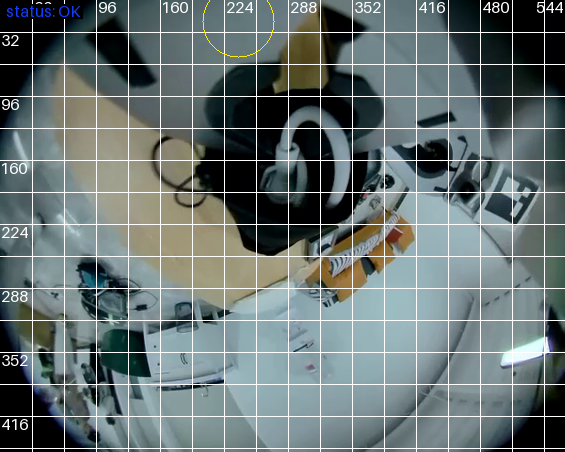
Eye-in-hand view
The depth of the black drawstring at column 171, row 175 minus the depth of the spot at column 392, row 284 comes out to -150 centimetres.
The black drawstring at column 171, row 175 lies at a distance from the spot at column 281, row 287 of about 51 centimetres.
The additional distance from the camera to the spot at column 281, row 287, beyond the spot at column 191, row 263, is 27 centimetres.
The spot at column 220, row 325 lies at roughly 137 centimetres from the camera.
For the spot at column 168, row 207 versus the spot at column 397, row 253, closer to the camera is the spot at column 168, row 207.
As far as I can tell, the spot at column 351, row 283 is 158 centimetres from the camera.
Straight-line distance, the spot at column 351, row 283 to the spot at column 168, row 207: 191 centimetres.
